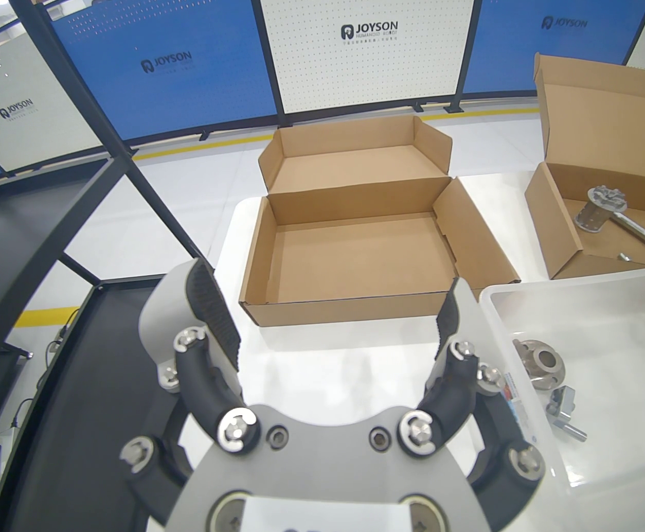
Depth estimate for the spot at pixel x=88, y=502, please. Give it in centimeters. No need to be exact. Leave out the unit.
36
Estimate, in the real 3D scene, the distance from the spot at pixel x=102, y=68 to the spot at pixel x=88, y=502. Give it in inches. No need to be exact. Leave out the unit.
91
